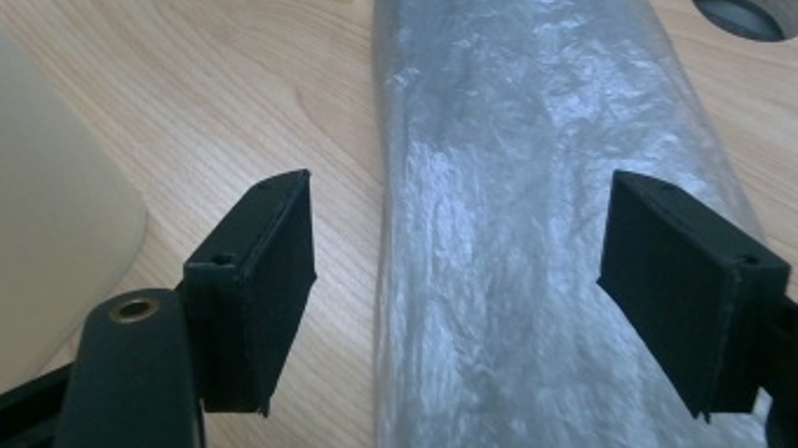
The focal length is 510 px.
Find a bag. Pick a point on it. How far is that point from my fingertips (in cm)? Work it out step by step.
Where the fingertips would meet: pixel (456, 203), depth ≈ 11.2 cm
Bag: pixel (531, 184), depth ≈ 16.4 cm
Ahead = object depth - fingertip depth = 16.4 - 11.2 = 5.2 cm
Right of the fingertips ≈ 2.8 cm
Down from the fingertips ≈ -0.3 cm
Distance = √(ahead² + right² + down²) = √(5.2² + 2.8² + (-0.3)²) = 5.9 cm
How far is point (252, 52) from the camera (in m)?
0.196
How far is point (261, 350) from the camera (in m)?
0.072
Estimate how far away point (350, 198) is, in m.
0.165
